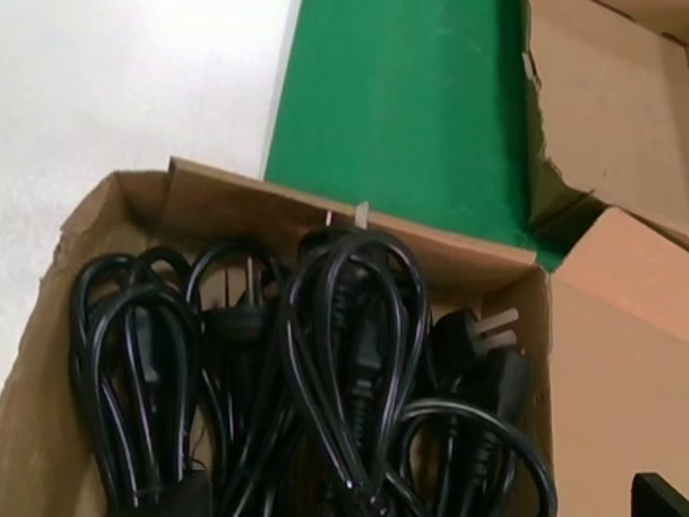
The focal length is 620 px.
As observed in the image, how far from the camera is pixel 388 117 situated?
37.2cm

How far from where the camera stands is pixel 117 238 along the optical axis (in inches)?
10.85

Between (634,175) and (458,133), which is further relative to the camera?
(634,175)

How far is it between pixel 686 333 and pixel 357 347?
0.756 feet

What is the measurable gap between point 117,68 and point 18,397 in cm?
18.1

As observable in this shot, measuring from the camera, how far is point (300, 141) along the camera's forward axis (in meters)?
0.34

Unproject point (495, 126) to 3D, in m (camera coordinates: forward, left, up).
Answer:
(0.402, -0.100, 0.087)

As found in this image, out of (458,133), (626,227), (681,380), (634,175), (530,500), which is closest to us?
(530,500)

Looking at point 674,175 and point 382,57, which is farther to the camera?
point 674,175

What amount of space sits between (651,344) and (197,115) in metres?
0.28

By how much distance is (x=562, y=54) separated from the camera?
45.3 centimetres

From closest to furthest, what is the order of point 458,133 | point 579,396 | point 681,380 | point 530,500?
1. point 530,500
2. point 579,396
3. point 681,380
4. point 458,133

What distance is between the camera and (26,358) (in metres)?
0.22

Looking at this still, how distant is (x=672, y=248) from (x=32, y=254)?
32.8 centimetres

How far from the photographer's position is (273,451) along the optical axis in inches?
10.07

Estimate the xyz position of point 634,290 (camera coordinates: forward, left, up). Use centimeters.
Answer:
(33.1, -15.9, -1.8)

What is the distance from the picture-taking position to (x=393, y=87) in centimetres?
38.2

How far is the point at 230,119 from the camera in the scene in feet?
1.10

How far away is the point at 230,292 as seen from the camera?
0.29 metres

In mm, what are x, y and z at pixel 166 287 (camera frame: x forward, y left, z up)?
(254, 72, -12)

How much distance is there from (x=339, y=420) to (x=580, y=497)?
12.2cm

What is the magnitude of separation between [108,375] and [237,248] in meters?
0.08
